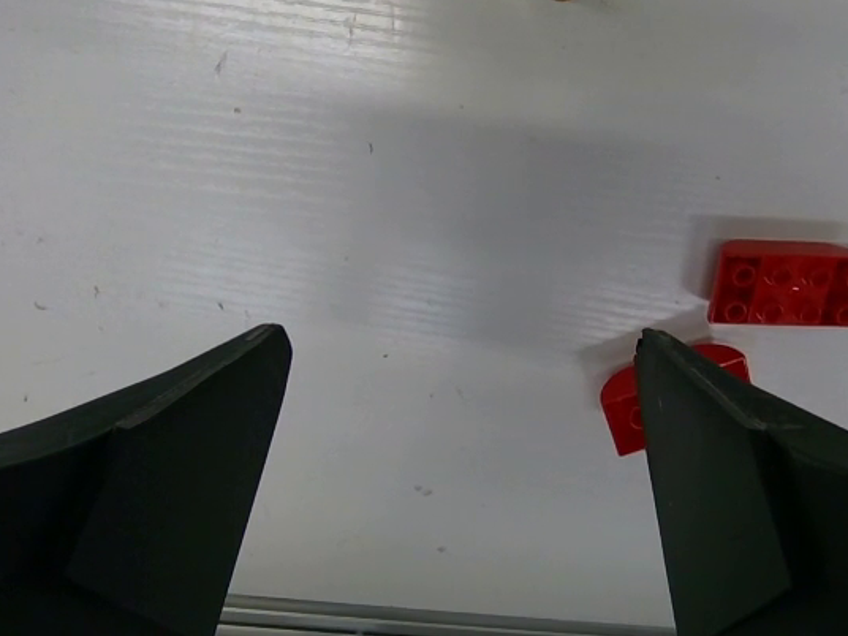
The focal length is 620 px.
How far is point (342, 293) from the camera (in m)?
0.265
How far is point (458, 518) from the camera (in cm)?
31.5
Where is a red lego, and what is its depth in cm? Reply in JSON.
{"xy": [769, 280], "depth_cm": 25.0}
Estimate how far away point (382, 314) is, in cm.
26.9
